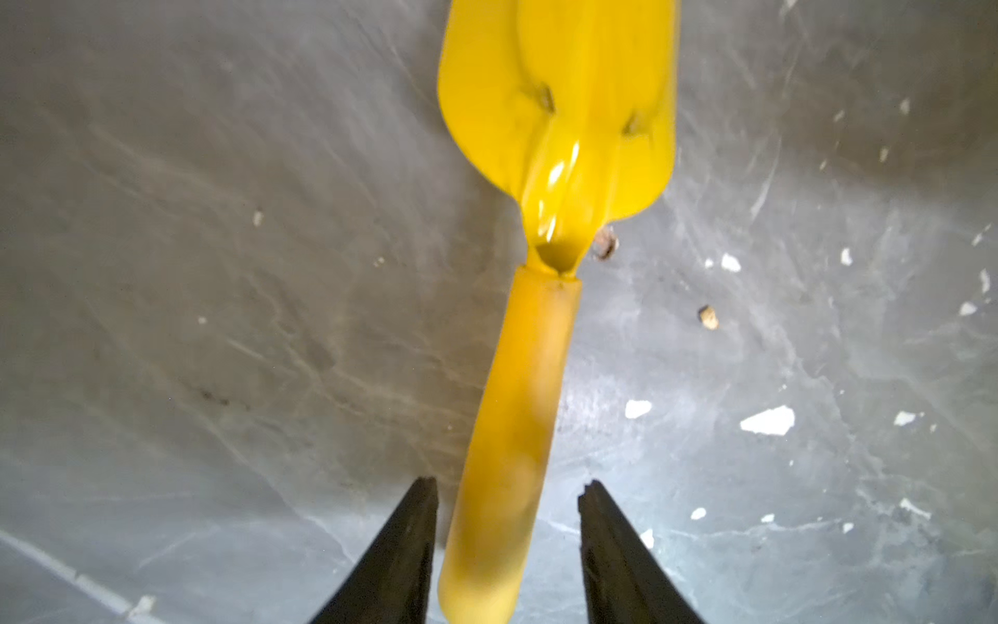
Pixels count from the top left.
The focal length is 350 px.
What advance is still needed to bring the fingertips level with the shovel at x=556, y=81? 2.5 centimeters.
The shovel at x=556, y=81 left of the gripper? No.
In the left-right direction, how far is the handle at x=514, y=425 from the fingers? Right 0.4 centimeters.
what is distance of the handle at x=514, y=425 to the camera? 8.7 centimeters.
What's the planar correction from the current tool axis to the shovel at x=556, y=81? Right 1.2 centimeters and up 9.4 centimeters.
